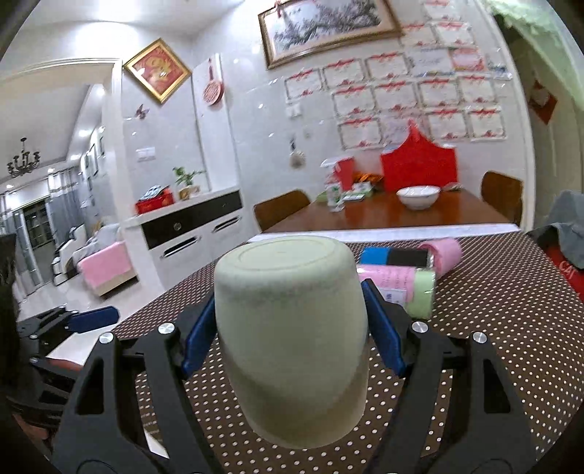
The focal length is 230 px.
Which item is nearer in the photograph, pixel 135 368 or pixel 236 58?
pixel 135 368

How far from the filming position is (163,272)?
1082 millimetres

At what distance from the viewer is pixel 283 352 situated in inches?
3.13

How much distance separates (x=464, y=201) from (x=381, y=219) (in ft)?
1.256

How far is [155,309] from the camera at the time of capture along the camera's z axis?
1.308 ft

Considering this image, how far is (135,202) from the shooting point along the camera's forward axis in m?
1.248

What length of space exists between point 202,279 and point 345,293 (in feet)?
1.639

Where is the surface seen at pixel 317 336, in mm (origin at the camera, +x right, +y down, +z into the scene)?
(10, 43, 81)

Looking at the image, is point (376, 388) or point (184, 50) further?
point (184, 50)

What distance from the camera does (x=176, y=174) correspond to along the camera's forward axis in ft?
4.809

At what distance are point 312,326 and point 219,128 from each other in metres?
1.859

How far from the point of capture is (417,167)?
98.6cm

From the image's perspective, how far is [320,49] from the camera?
1.100 metres

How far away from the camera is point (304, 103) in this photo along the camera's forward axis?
1.301 metres

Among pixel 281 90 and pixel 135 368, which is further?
pixel 281 90

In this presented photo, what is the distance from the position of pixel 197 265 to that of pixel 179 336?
134.1cm

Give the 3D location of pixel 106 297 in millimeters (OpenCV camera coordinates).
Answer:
(-2069, 780, 1771)

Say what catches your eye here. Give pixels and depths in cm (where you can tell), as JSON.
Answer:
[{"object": "green cup", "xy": [292, 339], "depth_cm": 8.0}, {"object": "tablecloth", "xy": [527, 331]}]
